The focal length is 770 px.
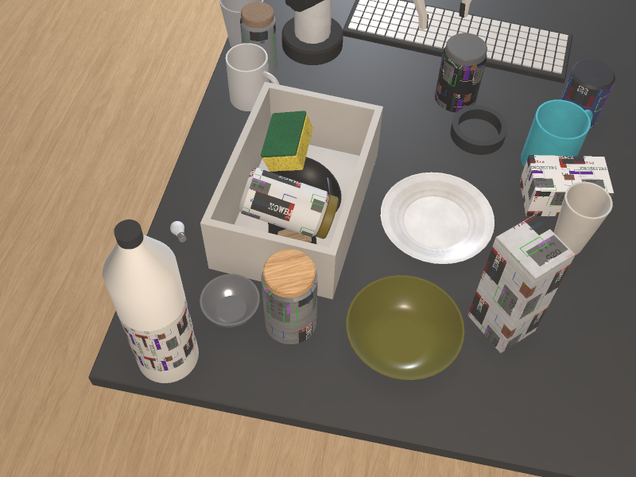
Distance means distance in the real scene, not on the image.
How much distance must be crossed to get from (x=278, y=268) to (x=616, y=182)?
25.34 inches

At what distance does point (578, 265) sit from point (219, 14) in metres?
1.71

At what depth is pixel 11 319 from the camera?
186.9 cm

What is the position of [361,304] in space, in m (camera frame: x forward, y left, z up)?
(1.121, -0.063, -0.096)

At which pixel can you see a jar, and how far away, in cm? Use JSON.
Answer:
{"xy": [460, 71], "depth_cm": 130.5}

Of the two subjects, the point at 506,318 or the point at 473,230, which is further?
the point at 473,230

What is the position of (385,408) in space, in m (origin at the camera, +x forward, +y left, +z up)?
(1.065, -0.094, -0.236)

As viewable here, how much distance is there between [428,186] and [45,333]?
1067mm

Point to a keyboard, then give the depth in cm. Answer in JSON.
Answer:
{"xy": [498, 35], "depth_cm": 148.9}

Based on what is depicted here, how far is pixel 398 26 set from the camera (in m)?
1.50

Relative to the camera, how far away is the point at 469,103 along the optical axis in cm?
137.2

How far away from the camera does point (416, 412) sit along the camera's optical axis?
3.486ft

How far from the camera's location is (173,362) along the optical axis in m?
1.04

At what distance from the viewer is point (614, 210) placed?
1270 mm

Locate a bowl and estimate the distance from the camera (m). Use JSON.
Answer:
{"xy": [405, 327], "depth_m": 1.133}

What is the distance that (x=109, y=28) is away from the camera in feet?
8.15

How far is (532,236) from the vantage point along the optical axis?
982 mm

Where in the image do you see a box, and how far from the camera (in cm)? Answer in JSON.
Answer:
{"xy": [519, 282], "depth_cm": 98.3}

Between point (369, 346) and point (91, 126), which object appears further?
point (91, 126)

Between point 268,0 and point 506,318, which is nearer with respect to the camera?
point 506,318

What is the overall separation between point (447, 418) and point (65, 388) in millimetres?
1048
